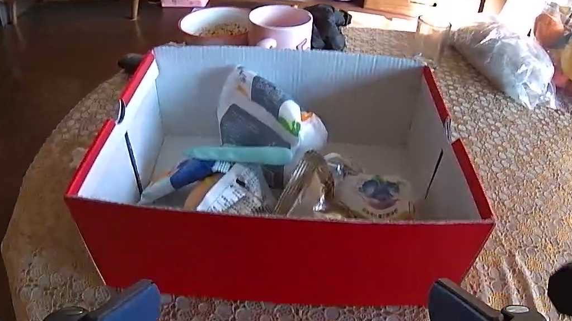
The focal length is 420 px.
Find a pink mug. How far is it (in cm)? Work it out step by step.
Pixel: (270, 31)
Edges: (251, 25), (312, 28)
Size in the image = √((312 − 251)² + (28 − 25)²) = 61 px
True size ≈ 7.4 cm
Distance = focal length × true size ÷ size in the image = 420 × 7.4 ÷ 61 = 51.0 cm
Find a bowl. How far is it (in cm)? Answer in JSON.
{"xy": [198, 21], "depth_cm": 58.1}
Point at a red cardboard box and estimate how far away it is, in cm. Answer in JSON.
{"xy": [381, 109], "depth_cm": 43.0}
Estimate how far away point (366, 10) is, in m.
1.684
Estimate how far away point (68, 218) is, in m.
0.364
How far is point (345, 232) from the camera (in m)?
0.247
